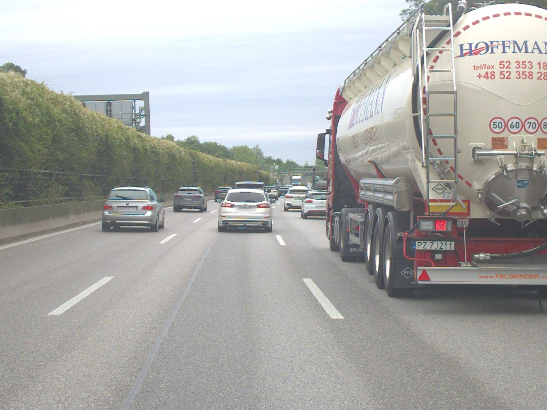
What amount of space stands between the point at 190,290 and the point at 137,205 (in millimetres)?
19400

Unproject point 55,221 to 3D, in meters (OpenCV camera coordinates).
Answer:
(-6.83, 0.51, 36.55)

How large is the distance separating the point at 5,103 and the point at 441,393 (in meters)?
24.3

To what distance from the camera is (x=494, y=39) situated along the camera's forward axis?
13.0m

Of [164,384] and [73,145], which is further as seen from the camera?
[73,145]

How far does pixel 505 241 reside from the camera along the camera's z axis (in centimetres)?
1804

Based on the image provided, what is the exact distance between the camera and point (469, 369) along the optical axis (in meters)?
9.84

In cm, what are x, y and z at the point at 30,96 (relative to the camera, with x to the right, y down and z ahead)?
(-714, -316, 3423)

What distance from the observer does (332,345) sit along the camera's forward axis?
11267mm

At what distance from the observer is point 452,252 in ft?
43.9

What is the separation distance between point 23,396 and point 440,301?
5.90 m

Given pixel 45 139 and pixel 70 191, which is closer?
pixel 45 139

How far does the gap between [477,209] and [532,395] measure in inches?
195

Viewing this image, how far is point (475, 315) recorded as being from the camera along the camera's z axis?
1384 centimetres

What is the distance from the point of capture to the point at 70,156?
4275 centimetres

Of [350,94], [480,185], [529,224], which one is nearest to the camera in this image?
[480,185]

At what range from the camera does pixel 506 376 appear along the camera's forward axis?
9.46m

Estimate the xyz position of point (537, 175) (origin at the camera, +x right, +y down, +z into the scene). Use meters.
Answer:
(2.88, -0.32, 12.81)

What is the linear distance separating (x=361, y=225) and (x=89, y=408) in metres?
15.1

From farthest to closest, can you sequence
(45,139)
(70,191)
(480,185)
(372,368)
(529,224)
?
1. (70,191)
2. (45,139)
3. (529,224)
4. (480,185)
5. (372,368)

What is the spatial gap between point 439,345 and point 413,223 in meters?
3.95

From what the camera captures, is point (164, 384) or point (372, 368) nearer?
point (164, 384)

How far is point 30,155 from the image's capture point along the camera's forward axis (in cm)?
3530
